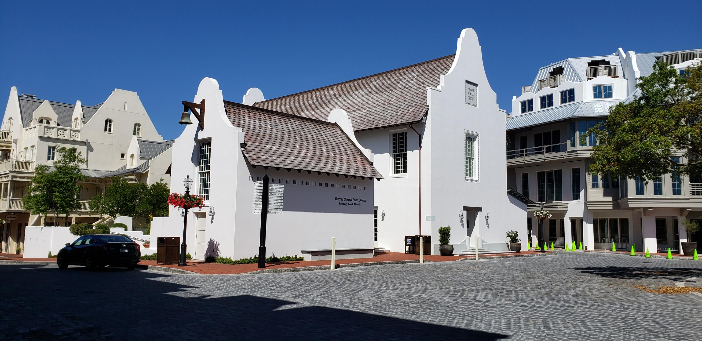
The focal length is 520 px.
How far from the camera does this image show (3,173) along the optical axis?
46062mm

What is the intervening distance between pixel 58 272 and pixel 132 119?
1542 inches

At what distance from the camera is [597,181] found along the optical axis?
40.8 m

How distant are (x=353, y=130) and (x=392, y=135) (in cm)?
248

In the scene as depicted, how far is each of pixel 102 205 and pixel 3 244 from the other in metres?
19.1

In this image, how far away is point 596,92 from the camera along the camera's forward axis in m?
44.6

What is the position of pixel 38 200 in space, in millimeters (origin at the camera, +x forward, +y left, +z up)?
(37031, 22166, -2134)

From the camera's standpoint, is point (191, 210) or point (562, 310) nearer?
point (562, 310)

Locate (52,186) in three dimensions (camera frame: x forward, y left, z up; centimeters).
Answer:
(3759, 2149, -114)

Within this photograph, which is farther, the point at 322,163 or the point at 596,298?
the point at 322,163

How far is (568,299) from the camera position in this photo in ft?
39.3

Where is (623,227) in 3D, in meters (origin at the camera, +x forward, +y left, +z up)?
(41.19, -21.55, -4.52)

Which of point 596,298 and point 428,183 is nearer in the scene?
point 596,298

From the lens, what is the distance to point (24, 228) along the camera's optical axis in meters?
47.5

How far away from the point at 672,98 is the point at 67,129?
48.7m

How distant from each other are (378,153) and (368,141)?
1216mm

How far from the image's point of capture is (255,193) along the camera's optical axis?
19.7 metres

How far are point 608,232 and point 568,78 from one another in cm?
1501

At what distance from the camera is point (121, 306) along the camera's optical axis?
10.1 meters

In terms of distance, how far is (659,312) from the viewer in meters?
10.3

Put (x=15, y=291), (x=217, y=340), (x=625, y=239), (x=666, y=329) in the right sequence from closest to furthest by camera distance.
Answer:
(x=217, y=340) → (x=666, y=329) → (x=15, y=291) → (x=625, y=239)

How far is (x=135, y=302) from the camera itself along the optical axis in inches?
420

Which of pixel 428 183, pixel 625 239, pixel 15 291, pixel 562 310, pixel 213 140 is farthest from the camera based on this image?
pixel 625 239
